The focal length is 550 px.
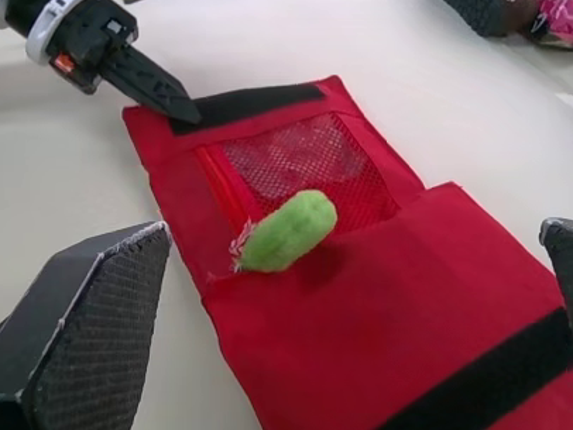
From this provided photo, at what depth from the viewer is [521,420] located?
0.239 m

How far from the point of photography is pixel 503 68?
553mm

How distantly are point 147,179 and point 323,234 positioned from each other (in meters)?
0.147

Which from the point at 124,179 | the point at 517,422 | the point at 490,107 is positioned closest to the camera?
the point at 517,422

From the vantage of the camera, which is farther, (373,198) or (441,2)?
(441,2)

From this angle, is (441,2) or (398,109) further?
(441,2)

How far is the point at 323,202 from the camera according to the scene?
27.8 centimetres

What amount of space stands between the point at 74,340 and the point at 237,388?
212mm

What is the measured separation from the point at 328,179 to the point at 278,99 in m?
0.094

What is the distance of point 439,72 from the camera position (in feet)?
1.732

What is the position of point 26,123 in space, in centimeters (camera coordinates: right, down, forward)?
(-18.2, -6.4, 38.6)

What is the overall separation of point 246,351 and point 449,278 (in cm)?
11.3

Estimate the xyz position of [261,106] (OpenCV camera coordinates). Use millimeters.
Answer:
(-19, -83, 421)

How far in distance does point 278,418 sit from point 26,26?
320 millimetres

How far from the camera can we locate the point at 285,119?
1.358 ft

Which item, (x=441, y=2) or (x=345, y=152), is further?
(x=441, y=2)

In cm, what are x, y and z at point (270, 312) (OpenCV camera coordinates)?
(-0.8, 4.9, 28.1)

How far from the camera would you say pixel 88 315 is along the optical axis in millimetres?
69

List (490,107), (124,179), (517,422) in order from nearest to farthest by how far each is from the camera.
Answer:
(517,422), (124,179), (490,107)

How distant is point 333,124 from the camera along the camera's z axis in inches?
16.51

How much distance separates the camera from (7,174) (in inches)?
13.88

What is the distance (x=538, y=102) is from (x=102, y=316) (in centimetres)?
53.1

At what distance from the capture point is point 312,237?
10.69 inches
